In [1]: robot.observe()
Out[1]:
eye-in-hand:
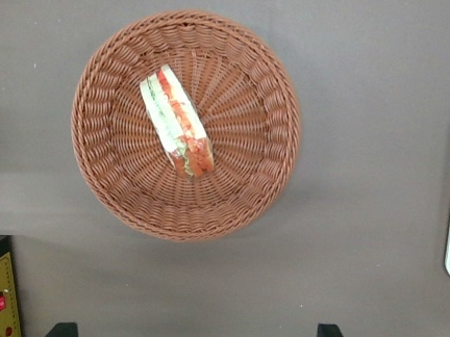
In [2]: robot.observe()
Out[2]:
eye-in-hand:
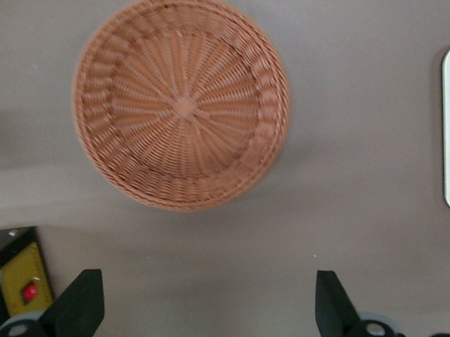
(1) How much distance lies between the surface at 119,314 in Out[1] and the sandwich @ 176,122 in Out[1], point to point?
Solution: Around 13.6 inches
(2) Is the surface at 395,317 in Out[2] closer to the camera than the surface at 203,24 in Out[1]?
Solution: No
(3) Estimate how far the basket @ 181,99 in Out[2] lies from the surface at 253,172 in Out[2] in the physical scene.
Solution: Around 5.8 inches
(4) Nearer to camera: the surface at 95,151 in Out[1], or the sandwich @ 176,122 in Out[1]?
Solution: The sandwich @ 176,122 in Out[1]
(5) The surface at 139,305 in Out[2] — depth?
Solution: Around 24.8 inches
